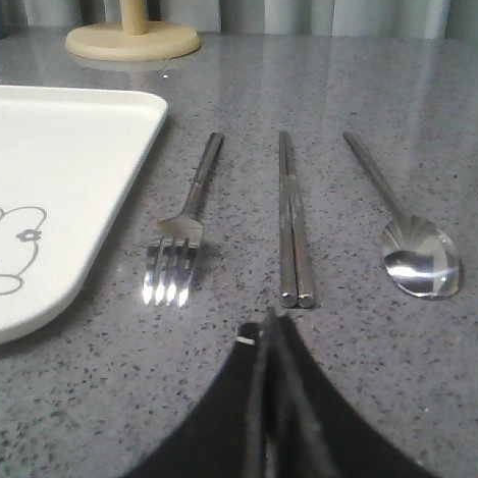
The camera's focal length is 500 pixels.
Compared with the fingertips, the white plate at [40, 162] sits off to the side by 14 cm to the left.
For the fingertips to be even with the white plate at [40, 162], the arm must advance 21 cm.
